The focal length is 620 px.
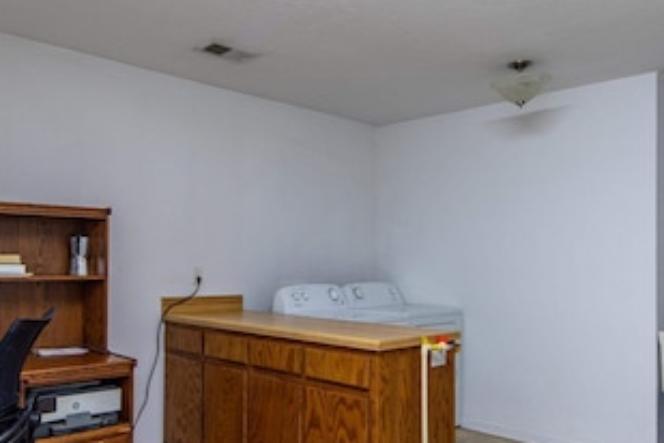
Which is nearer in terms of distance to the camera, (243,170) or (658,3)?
(658,3)

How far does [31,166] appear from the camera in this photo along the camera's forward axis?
3228 millimetres

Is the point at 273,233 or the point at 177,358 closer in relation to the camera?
the point at 177,358

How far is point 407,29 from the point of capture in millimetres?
3277

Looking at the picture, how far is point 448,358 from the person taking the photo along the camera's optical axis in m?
3.10

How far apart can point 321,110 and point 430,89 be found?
93 cm

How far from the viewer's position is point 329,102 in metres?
4.72

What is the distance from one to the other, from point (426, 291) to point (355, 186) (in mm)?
1057

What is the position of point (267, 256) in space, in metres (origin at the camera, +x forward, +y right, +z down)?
(4.51, -0.50, 0.27)

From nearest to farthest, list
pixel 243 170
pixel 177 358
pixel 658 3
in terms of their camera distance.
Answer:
1. pixel 658 3
2. pixel 177 358
3. pixel 243 170

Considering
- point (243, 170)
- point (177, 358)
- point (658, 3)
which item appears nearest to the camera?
point (658, 3)

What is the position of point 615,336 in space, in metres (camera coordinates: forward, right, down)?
(4.22, 1.77, 0.74)

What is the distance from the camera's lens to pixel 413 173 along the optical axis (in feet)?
17.5

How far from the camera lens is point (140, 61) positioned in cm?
364

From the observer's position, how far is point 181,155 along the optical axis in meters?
3.98

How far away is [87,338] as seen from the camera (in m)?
3.29

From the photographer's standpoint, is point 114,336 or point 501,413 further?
point 501,413

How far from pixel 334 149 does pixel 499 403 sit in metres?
2.32

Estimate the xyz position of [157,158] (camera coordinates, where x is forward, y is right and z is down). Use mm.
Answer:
(3835, -1125, -403)

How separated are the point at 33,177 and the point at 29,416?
1.64 metres

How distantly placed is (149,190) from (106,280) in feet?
2.64

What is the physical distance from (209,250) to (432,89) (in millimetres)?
1896

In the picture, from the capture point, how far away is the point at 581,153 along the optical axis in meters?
4.44
